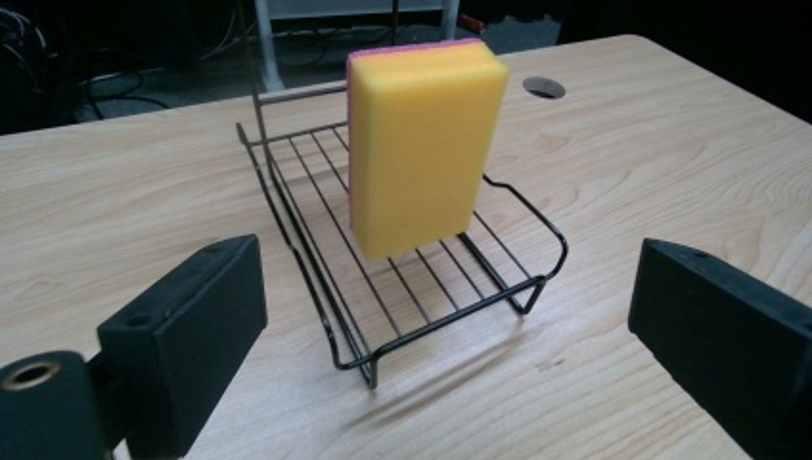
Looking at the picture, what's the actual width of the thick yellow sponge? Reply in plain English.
It measures about 6.9cm.
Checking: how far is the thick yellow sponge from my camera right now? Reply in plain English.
Approximately 17.4cm.
